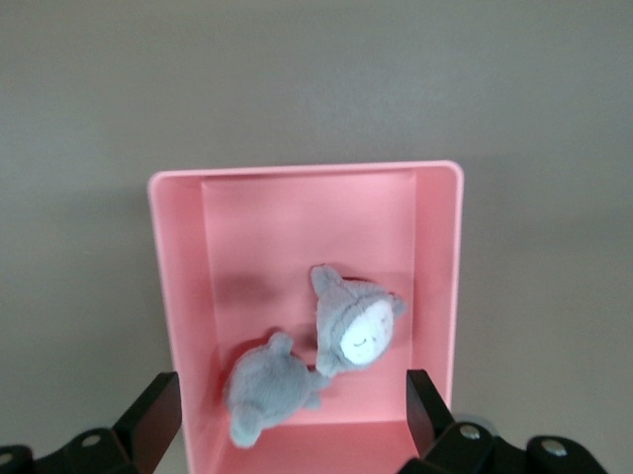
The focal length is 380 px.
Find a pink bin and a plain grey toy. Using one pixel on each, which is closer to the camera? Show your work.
Pink bin: at (173, 277), depth ≈ 32.8 cm
Plain grey toy: at (268, 388), depth ≈ 36.8 cm
Depths: 32.8 < 36.8
Answer: pink bin
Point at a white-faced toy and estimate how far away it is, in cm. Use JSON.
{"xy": [355, 327], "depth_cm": 34.4}
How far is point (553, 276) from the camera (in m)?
0.40
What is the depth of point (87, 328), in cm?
41.5
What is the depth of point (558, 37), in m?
0.35
